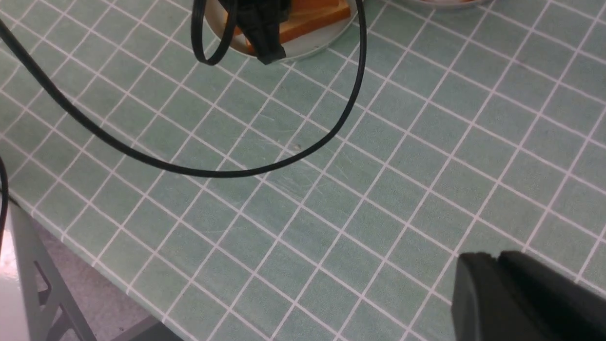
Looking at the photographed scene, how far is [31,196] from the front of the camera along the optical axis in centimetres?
49.2

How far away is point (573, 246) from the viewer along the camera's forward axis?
1.258ft

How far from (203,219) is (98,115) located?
180mm

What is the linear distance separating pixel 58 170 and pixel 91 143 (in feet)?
0.15

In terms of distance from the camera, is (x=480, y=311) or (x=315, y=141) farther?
(x=315, y=141)

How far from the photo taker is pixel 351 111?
459 mm

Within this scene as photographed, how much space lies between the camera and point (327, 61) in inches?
18.95

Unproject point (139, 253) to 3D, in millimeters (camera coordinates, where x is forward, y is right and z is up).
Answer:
(451, -165, -84)

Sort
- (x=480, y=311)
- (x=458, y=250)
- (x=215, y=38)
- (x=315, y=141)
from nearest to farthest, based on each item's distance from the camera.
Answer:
1. (x=480, y=311)
2. (x=458, y=250)
3. (x=315, y=141)
4. (x=215, y=38)

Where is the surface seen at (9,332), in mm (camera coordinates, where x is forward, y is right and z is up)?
(457, -300, -166)

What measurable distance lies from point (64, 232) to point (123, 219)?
0.07 metres

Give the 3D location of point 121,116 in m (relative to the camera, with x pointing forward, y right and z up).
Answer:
(0.504, -0.203, 0.060)

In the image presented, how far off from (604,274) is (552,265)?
0.139ft

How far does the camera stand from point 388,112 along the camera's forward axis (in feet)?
1.48

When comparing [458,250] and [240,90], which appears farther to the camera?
[240,90]

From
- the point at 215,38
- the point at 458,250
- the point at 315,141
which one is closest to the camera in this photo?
the point at 458,250

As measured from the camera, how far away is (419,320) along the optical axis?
387 mm

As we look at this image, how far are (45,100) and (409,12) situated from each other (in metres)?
0.43

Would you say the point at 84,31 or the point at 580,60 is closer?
the point at 580,60

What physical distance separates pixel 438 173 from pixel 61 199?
39.6cm

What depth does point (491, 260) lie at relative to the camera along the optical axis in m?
0.10

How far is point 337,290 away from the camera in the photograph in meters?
0.41

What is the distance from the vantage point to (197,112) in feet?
1.60
